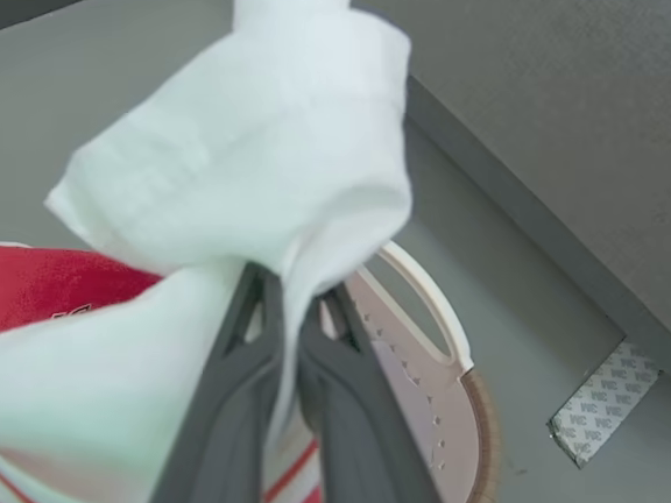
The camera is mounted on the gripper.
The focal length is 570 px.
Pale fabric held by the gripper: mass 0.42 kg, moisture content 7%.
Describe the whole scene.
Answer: A dark gripper holds up a pale, whitish-green piece of fabric close to the camera. Below it is a light-coloured basket with a handle and a brownish edge, with red and white fabric around it. The surface underneath is grey, and a patch with repeated 3M printing is stuck to it near a raised grey panel.
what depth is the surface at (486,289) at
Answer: 53.9 cm
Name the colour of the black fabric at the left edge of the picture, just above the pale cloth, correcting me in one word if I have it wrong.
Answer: Red
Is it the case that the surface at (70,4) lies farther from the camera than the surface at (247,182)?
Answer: yep
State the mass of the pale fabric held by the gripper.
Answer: The pale fabric has a mass of 0.42 kg.
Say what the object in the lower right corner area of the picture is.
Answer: It is a whitish adhesive strip or patch with 3M printed on it repeatedly.
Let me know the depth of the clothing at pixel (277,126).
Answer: 10.2 cm
